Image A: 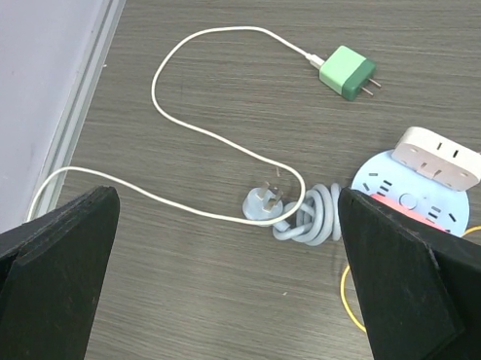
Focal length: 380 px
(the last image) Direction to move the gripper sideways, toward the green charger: right.
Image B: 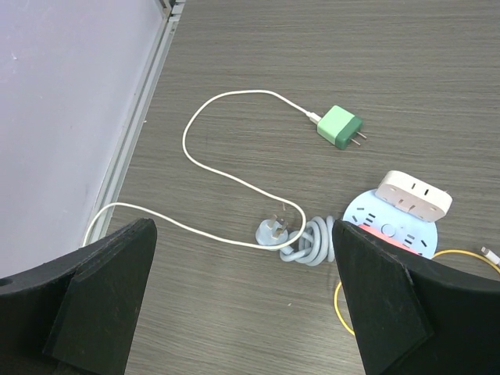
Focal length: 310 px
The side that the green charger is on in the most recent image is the right.
